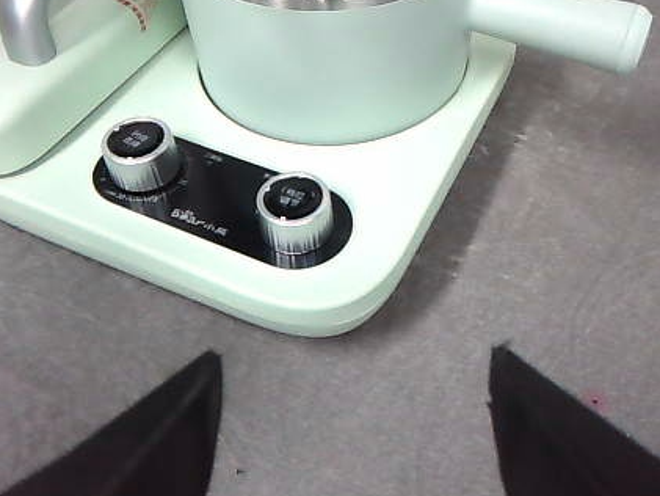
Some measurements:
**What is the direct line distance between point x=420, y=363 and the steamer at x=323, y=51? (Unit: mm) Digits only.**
153

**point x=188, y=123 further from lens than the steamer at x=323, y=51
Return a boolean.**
True

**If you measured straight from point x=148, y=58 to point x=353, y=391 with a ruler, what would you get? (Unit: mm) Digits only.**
218

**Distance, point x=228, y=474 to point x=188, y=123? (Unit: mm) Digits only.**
176

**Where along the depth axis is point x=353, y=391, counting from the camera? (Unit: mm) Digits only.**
333

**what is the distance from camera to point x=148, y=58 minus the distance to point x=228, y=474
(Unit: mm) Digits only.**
86

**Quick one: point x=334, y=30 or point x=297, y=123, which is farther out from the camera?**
point x=297, y=123

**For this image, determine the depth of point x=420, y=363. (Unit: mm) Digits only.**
340

